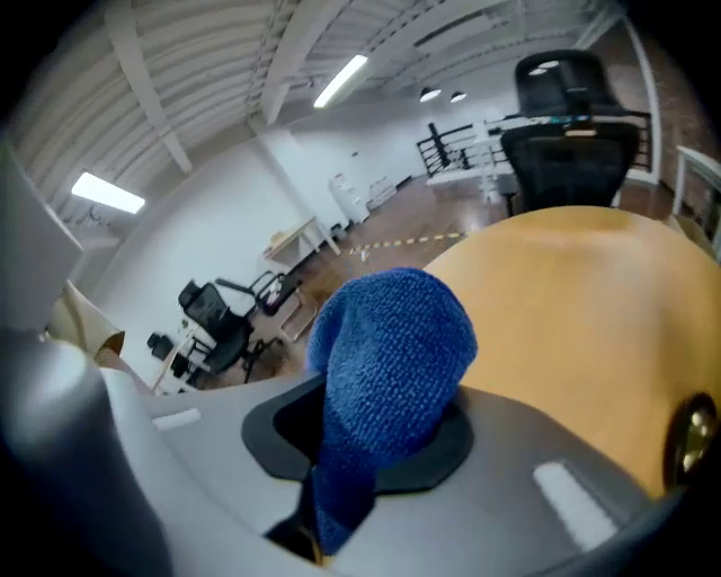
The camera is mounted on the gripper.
Can you see a blue cloth? Yes or no?

yes

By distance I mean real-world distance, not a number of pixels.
Give an estimate of the distance between the point at <390, 335> and the point at <409, 206>.

3.4 m

